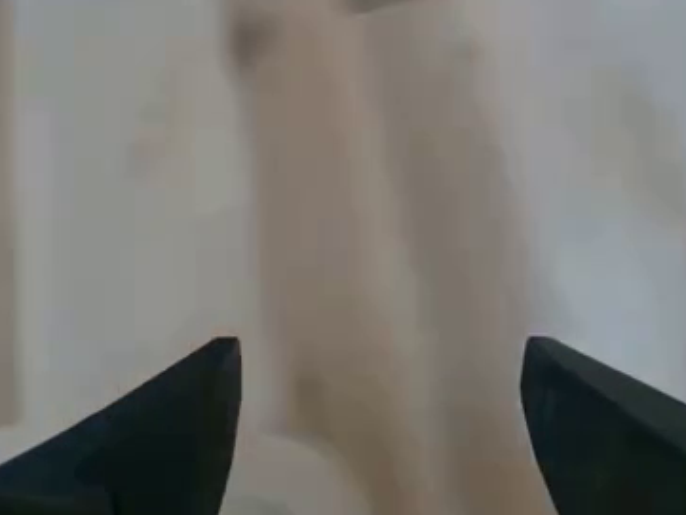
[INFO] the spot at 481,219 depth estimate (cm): 20
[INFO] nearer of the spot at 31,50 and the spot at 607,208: spot at 607,208
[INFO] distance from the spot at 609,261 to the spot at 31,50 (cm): 23
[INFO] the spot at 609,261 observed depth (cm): 19
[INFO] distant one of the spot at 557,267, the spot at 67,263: spot at 67,263
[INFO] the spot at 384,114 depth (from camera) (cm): 21
